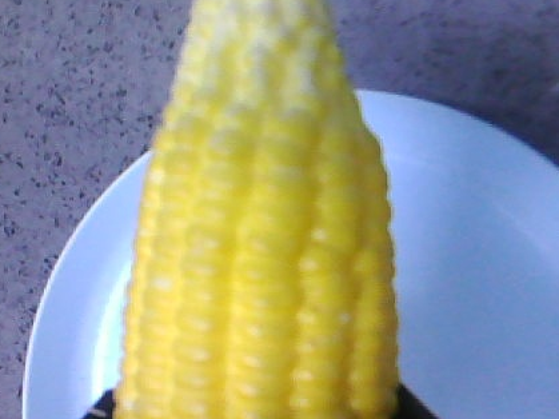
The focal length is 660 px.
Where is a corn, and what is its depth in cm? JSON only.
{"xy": [256, 387], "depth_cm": 8.2}
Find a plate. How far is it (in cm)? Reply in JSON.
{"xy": [535, 334], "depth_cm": 18.8}
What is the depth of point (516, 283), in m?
0.190
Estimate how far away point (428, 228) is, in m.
0.199
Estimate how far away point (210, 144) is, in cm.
8.8
